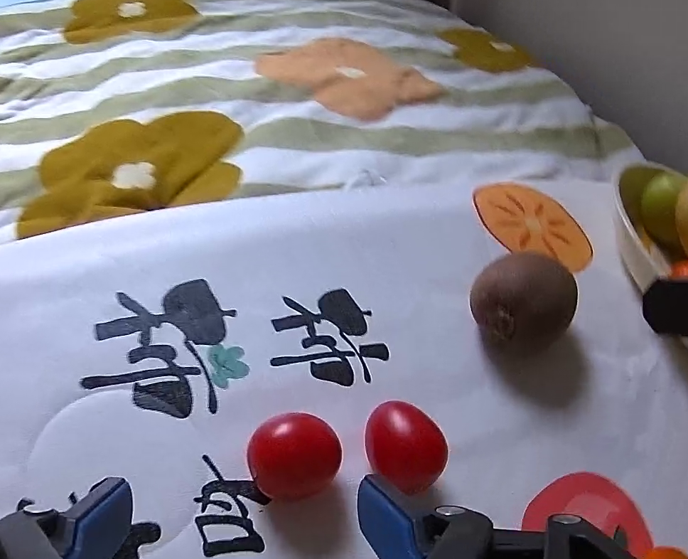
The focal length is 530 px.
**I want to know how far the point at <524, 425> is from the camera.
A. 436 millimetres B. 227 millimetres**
B. 227 millimetres

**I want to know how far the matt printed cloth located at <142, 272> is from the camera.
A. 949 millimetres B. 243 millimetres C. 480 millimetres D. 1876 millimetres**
B. 243 millimetres

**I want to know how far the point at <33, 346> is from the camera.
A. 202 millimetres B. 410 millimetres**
A. 202 millimetres

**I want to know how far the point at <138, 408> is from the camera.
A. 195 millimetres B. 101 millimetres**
A. 195 millimetres

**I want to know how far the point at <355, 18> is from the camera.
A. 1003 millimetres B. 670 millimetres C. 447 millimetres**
A. 1003 millimetres

